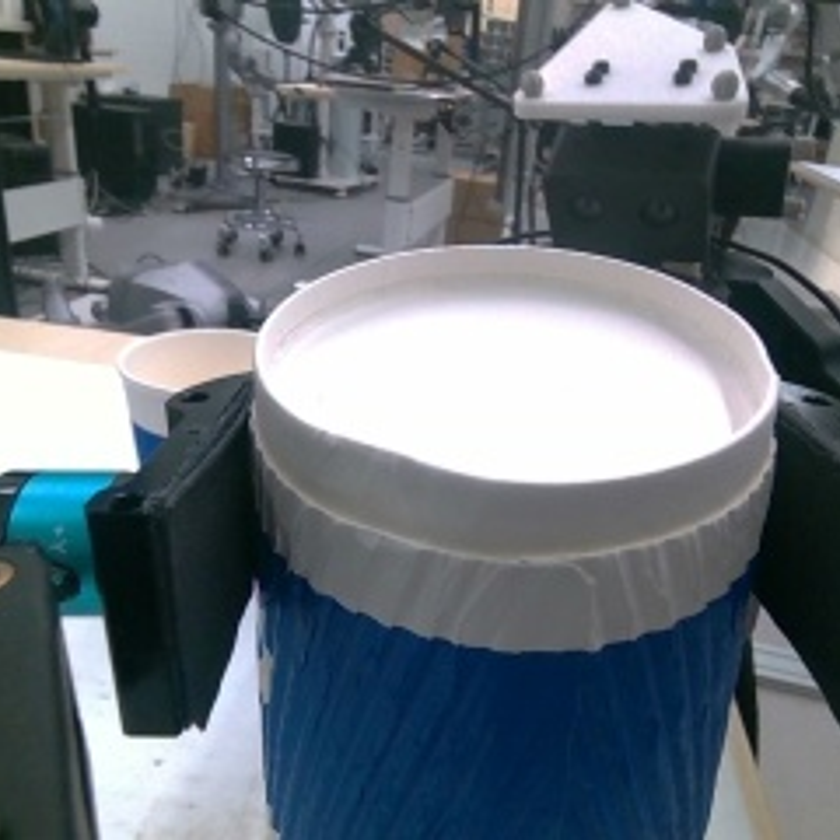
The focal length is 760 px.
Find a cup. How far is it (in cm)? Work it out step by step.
Location: (516, 400)
Endpoints: (271, 544), (757, 544)
Span in pixels = 757 - 271 = 486 px
True span: about 5.3 cm
Distance = focal length * true span / span in pixels = 760 * 5.3 / 486 = 8.3 cm
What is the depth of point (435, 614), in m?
0.07
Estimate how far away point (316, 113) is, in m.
4.32
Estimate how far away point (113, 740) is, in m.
0.26
